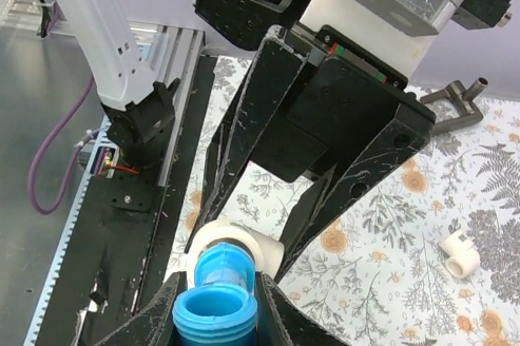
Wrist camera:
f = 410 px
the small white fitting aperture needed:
4.7 cm
